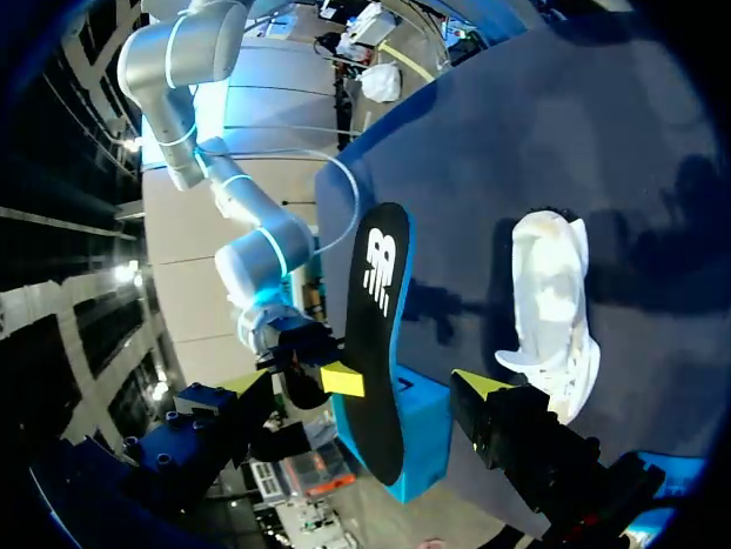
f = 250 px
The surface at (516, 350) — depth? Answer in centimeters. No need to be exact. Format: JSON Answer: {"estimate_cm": 33}
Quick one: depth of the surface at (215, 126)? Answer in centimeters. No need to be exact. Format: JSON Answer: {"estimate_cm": 130}
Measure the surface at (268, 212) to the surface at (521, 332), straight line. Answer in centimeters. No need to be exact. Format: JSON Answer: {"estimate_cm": 45}
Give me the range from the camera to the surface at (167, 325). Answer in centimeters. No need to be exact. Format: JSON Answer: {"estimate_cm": 169}
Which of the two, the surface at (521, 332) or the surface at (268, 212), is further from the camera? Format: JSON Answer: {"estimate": "surface at (268, 212)"}
